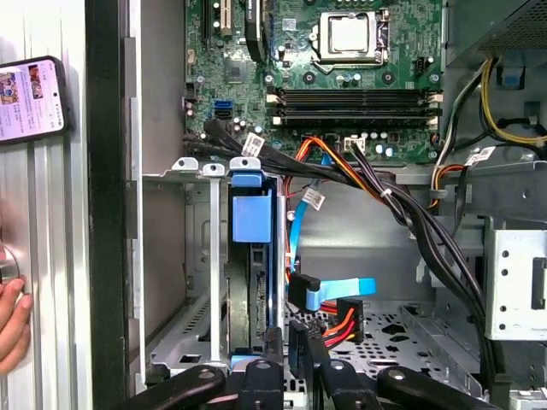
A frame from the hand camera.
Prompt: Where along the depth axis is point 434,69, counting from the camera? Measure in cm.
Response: 31.7

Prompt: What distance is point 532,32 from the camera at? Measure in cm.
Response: 25.5

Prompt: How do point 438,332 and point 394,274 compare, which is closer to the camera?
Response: point 438,332

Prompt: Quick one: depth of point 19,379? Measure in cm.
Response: 36.9

